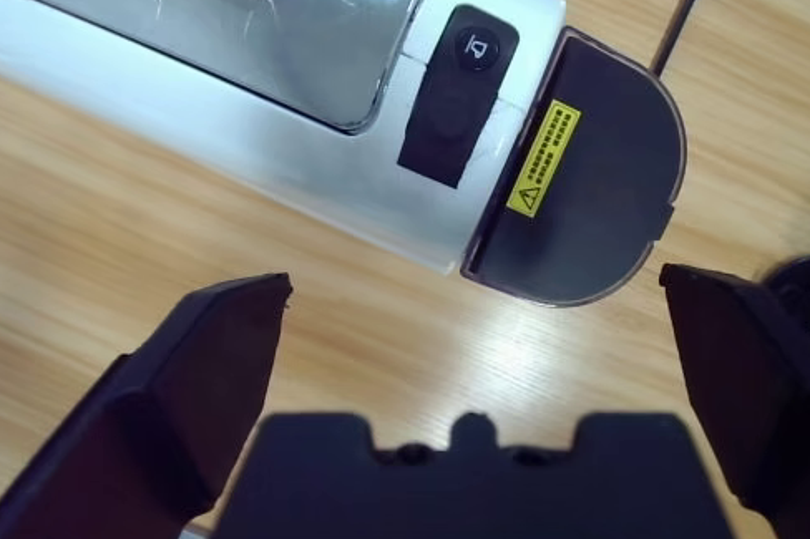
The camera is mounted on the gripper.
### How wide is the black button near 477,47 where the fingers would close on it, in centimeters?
1.2 centimeters

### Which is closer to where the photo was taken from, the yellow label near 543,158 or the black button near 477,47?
the black button

